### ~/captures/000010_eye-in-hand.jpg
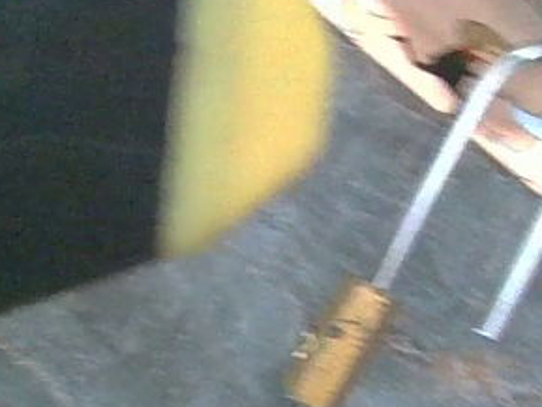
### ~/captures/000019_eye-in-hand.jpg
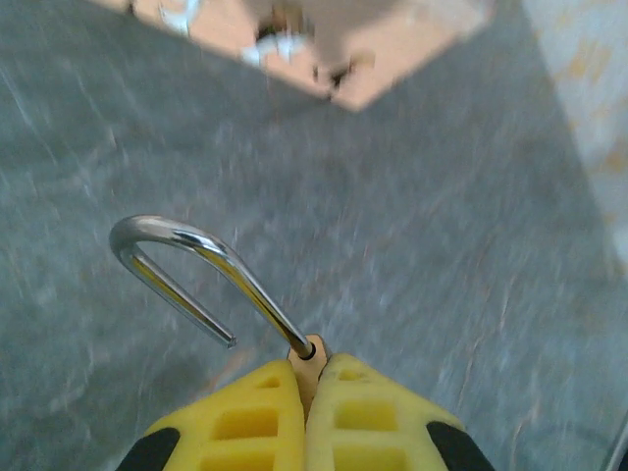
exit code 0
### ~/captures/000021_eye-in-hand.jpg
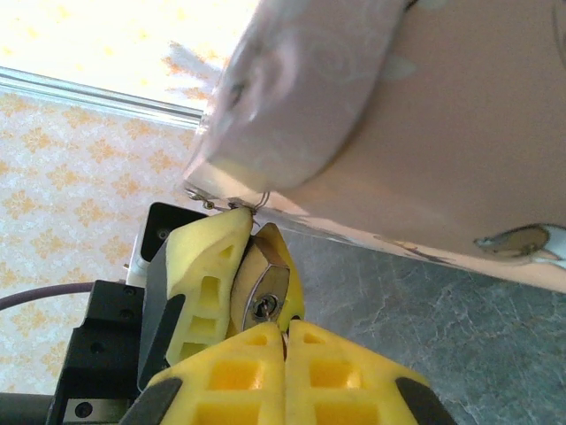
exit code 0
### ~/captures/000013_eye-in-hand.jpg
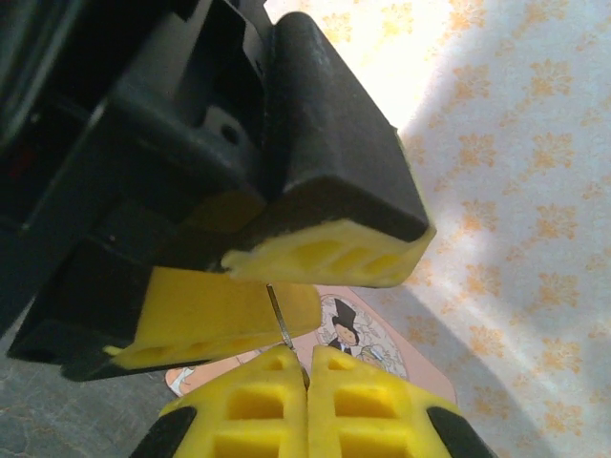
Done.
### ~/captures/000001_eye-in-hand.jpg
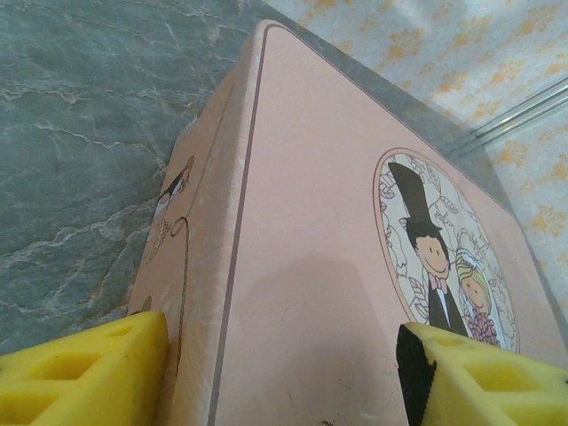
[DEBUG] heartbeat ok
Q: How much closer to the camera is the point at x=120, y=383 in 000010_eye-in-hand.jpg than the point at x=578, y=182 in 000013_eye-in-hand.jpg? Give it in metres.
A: 0.325
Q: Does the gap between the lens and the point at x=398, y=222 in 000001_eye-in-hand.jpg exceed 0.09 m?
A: yes
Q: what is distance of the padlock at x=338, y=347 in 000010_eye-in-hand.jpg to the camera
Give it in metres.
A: 0.135
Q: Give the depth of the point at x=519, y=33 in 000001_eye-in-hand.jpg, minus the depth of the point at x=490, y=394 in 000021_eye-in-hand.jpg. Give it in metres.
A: 0.352
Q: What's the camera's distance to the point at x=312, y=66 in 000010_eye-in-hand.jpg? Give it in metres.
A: 0.077
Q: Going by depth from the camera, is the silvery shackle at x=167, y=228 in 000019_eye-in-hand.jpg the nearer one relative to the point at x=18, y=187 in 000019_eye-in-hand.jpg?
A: yes
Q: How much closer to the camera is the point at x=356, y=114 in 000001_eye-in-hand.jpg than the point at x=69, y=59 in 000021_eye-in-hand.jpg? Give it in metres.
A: 0.531
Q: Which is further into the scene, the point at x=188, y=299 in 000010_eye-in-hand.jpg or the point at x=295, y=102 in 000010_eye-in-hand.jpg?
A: point at x=188, y=299 in 000010_eye-in-hand.jpg
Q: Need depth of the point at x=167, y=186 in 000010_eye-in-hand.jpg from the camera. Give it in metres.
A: 0.061
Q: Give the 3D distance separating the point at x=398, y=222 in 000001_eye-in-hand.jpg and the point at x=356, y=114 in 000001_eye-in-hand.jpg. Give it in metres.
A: 0.049
